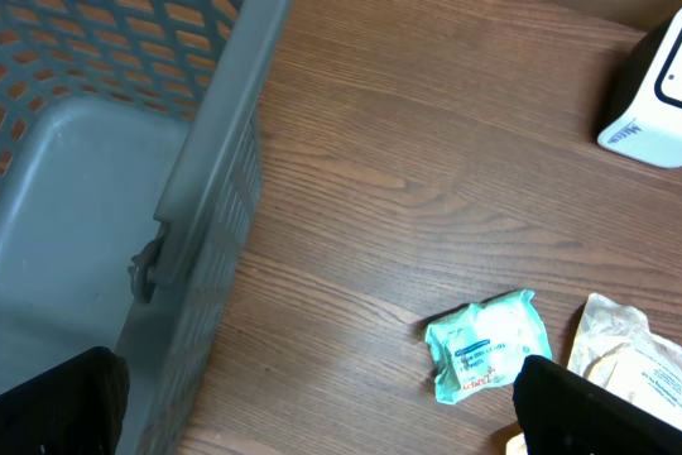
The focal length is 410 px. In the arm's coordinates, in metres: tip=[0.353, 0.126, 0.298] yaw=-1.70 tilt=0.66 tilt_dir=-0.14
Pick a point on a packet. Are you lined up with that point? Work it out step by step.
Packet: pixel (483, 340)
Spot straight below the gripper: (311, 327)
Offset right in the picture ≈ 0.153 m
Offset up in the picture ≈ -0.009 m
Picture right, in the arm's axes = (cos(yaw), sin(yaw)) = (cos(-1.70), sin(-1.70)) = (-0.129, -0.992)
Picture up, in the arm's axes = (-sin(yaw), cos(yaw)) = (0.992, -0.129)
Move = offset right × picture right + offset up × picture up = 0.153 × (-0.129, -0.992) + (-0.009) × (0.992, -0.129) = (-0.029, -0.151) m
Target = tip + move = (0.353, 0.126) + (-0.029, -0.151) = (0.324, -0.025) m
Distance to move = √((-0.029)² + (-0.151)²) = 0.154 m
Lined up (within 0.02 m)? 0.154 ≥ 0.02, so no
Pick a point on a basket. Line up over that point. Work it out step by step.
Basket: pixel (86, 147)
Spot straight below the gripper: (311, 327)
Offset right in the picture ≈ -0.223 m
Offset up in the picture ≈ 0.170 m
Picture right, in the arm's axes = (cos(yaw), sin(yaw)) = (cos(-1.70), sin(-1.70)) = (-0.129, -0.992)
Picture up, in the arm's axes = (-sin(yaw), cos(yaw)) = (0.992, -0.129)
Move = offset right × picture right + offset up × picture up = -0.223 × (-0.129, -0.992) + 0.170 × (0.992, -0.129) = (0.197, 0.199) m
Target = tip + move = (0.353, 0.126) + (0.197, 0.199) = (0.550, 0.325) m
Distance to move = √(0.197² + 0.199²) = 0.280 m
Lined up already (within 0.02 m)? 0.280 ≥ 0.02, so no
